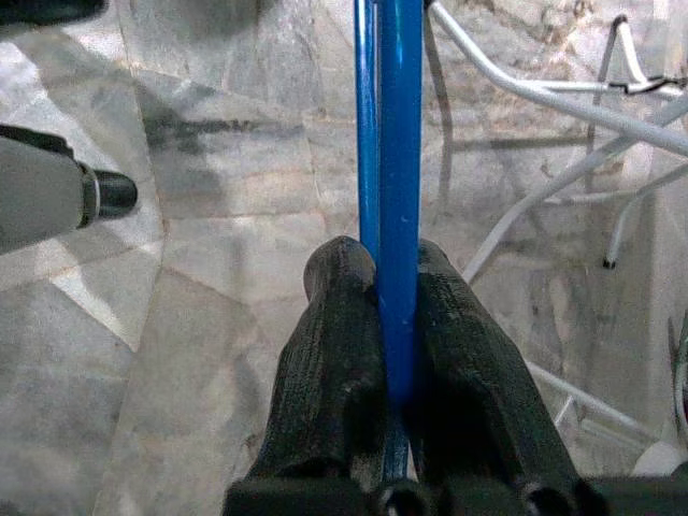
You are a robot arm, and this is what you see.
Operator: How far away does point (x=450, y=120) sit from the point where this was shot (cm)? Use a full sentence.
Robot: In this image, the depth of point (x=450, y=120) is roughly 87.3 centimetres.
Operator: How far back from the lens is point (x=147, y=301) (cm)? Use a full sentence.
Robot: From where the picture was taken, point (x=147, y=301) is about 69.6 centimetres away.
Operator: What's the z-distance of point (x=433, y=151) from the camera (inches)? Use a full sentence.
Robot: Along the camera's viewing axis, point (x=433, y=151) is 34.0 inches out.
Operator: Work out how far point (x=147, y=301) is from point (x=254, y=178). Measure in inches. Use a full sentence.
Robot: The Euclidean distance from point (x=147, y=301) to point (x=254, y=178) measures 10.3 inches.
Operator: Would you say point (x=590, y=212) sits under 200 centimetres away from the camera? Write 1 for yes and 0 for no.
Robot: 1
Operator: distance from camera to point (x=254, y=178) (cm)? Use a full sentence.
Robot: Looking through the camera, point (x=254, y=178) is about 73.4 centimetres away.
